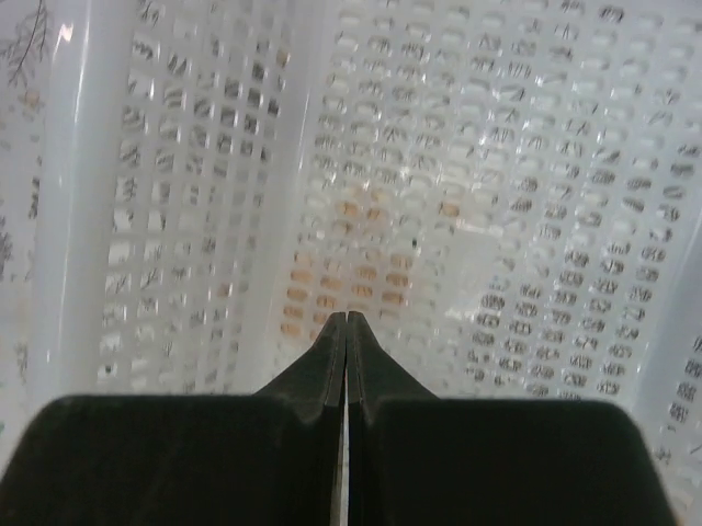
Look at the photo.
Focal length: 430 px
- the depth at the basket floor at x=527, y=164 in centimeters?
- About 19.9cm
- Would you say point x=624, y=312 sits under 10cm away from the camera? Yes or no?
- No
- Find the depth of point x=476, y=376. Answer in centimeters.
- About 21.8cm
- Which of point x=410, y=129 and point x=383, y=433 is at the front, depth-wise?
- Point x=383, y=433
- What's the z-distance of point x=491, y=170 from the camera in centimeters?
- About 20.1cm
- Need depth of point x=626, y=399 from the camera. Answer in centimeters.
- About 20.9cm
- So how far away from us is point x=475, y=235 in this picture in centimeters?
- About 20.7cm
